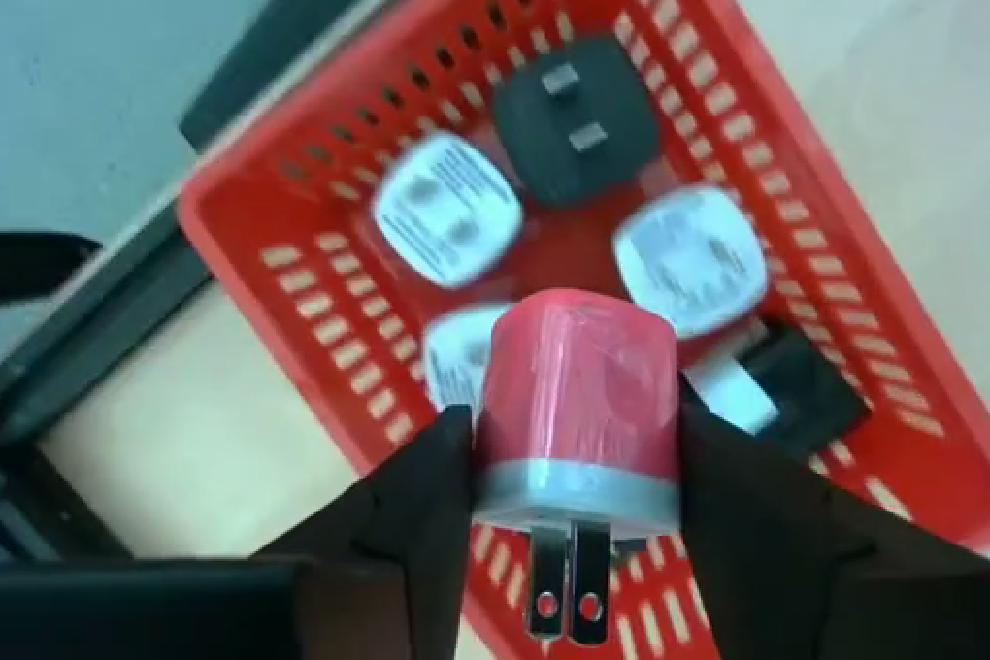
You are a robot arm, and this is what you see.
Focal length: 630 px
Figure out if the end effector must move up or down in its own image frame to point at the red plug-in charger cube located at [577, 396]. up
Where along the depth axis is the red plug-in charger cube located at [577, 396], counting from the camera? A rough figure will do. 88 mm
